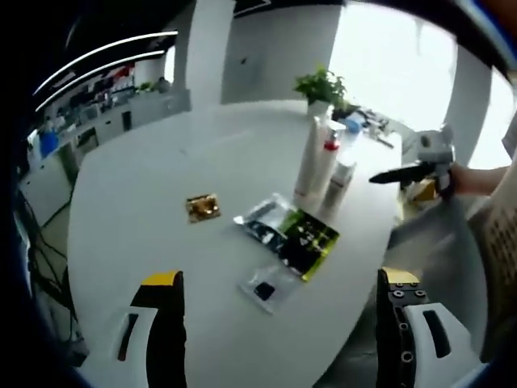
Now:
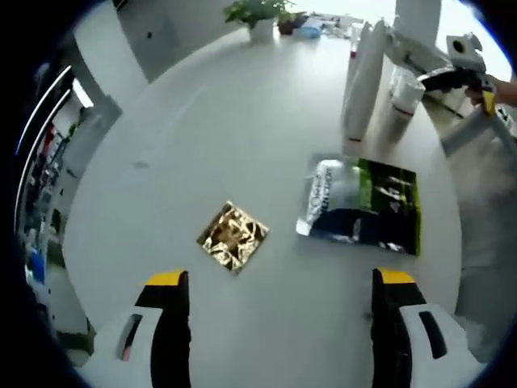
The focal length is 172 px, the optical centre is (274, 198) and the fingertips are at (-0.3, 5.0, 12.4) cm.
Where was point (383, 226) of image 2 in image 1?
[286, 247]
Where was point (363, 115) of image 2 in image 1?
[306, 179]
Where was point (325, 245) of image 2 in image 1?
[245, 235]
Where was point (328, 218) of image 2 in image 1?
[254, 224]
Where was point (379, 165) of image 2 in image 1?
[308, 216]
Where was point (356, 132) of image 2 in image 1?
[301, 189]
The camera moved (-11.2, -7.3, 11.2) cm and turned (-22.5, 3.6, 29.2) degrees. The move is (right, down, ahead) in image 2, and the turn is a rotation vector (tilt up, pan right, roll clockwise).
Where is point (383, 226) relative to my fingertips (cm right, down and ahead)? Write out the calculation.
In image 1: (286, 247)
Lens distortion: too large to triangulate
Estimated depth ≈ 16.2 cm
Right of the camera ≈ 12.1 cm
Down from the camera ≈ 3.1 cm
Offset = (right, down, depth) − fingertips = (12.1, 3.1, 16.2) − (-0.3, 5.0, 12.4) = (12.4, -1.9, 3.8) cm
Would closing now pinch that exact spot? no
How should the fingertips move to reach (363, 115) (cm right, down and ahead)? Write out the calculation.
In image 1: (306, 179)
Lens distortion: too large to triangulate
Estimated depth ≈ 14.8 cm
Right of the camera ≈ 9.3 cm
Down from the camera ≈ -8.8 cm
Offset = (right, down, depth) − fingertips = (9.3, -8.8, 14.8) − (-0.3, 5.0, 12.4) = (9.6, -13.8, 2.4) cm
Would closing now pinch that exact spot? no
